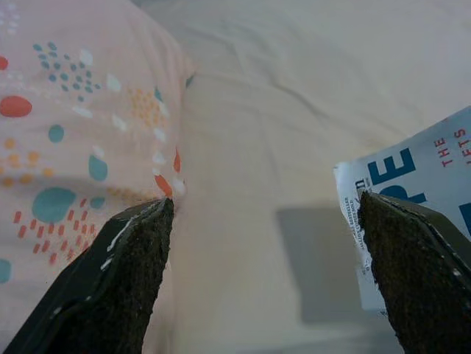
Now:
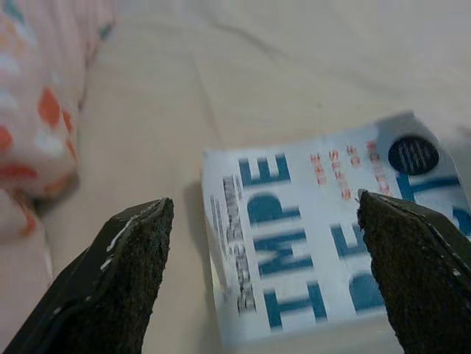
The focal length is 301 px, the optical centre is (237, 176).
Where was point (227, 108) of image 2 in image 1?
[285, 159]
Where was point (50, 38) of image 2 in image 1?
[172, 106]
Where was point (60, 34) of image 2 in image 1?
[174, 99]
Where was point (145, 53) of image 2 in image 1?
[222, 104]
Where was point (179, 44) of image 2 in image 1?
[247, 99]
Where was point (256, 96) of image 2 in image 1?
[306, 152]
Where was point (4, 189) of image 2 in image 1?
hidden
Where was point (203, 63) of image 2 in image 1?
[267, 118]
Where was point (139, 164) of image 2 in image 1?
[224, 196]
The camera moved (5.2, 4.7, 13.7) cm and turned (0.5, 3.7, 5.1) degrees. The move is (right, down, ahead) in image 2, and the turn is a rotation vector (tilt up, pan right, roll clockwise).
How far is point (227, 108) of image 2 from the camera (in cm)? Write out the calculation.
Match in image 1: (285, 159)
Lens distortion: small
Corrected for the turn = (285, 159) rotated by (-0.5, -3.7, -5.1) degrees = (264, 158)
Parallax in y = 158 - 108 = 50 px
Pixels from centre = 158 - 176 = -18 px
Depth = (focal length · move down - pixels from centre · move ahead) / parallax = (301 · 4.7 - (-18) · 13.7) / 50 = (1414.7 - (-246.6)) / 50 = 1661.3 / 50 = 33.2 cm
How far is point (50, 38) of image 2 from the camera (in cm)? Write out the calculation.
Match in image 1: (172, 106)
Lens distortion: small
Corrected for the turn = (172, 106) rotated by (-0.5, -3.7, -5.1) degrees = (146, 115)
Parallax in x = 146 - 50 = 96 px
Pixels from centre = 146 - 237 = -91 px
Depth = (focal length · move right - pixels from centre · move ahead) / parallax = (301 · 5.2 - (-91) · 13.7) / 96 = (1565.2 - (-1246.7)) / 96 = 2811.9 / 96 = 29.3 cm
